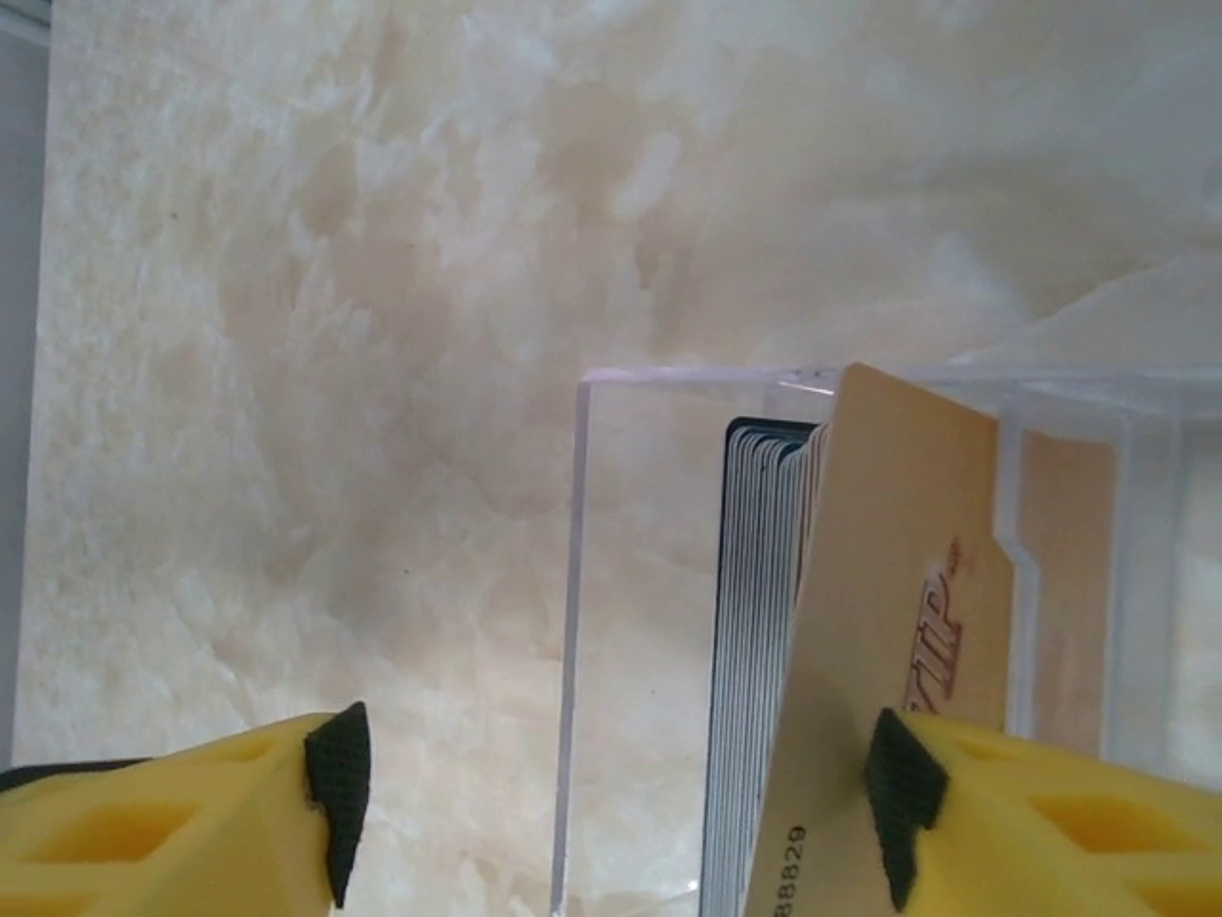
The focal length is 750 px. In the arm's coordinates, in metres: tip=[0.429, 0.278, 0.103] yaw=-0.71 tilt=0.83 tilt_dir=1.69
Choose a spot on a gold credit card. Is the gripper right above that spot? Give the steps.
Gold credit card: pixel (888, 575)
Where the gripper would land: (870, 652)
Offset right in the picture ≈ 0.021 m
Offset up in the picture ≈ 0.020 m
Picture right, in the arm's axes = (cos(yaw), sin(yaw)) = (cos(-0.71), sin(-0.71)) = (0.758, -0.652)
Picture up, in the arm's axes = (-sin(yaw), cos(yaw)) = (0.652, 0.758)
Move = offset right · picture right + offset up · picture up = 0.021 · (0.758, -0.652) + 0.020 · (0.652, 0.758) = (0.029, 0.001) m
Goal = tip + move = (0.429, 0.278) + (0.029, 0.001) = (0.458, 0.279) m
Length of the move = √(0.029² + 0.001²) = 0.029 m
Lined up (within 0.02 m)? 0.029 ≥ 0.02, so no
